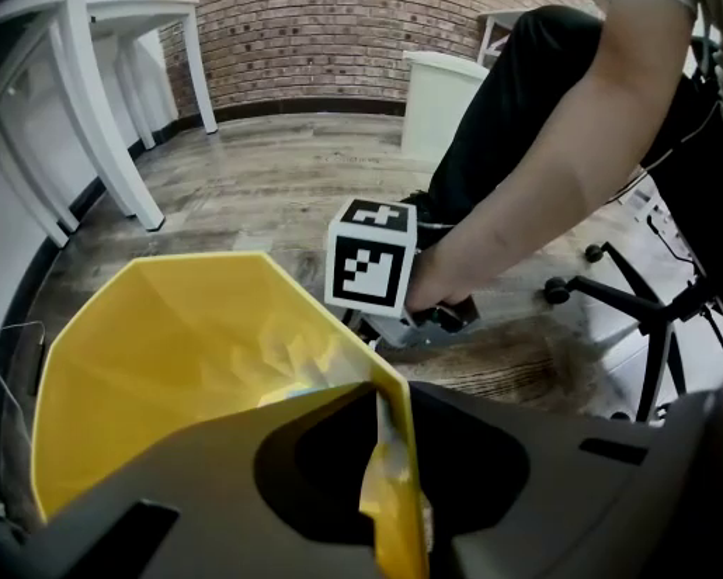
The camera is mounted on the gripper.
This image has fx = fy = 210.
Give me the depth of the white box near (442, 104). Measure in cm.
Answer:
Looks like 58.5 centimetres.
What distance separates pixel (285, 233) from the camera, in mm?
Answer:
The depth is 507 millimetres.
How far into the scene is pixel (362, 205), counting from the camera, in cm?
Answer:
I'd estimate 17.5 centimetres.
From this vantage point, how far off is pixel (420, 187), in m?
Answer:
Around 0.649 metres.
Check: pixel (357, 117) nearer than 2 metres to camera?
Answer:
yes
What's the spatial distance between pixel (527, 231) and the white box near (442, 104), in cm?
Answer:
They're about 79.0 centimetres apart.
